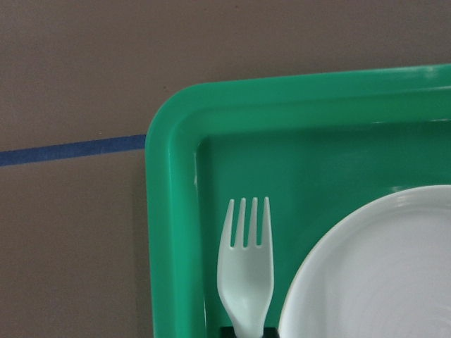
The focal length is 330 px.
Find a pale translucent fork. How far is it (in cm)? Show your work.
Pixel: (244, 267)
Opposite edges: (218, 267), (273, 267)
Apparent size = 273 - 218 = 55 px
Real size ~ 2.6 cm
Depth = focal length * real size / apparent size = 330 * 2.6 / 55 = 15.6 cm
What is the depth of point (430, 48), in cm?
20.6
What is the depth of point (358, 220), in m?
0.188
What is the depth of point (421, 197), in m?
0.186
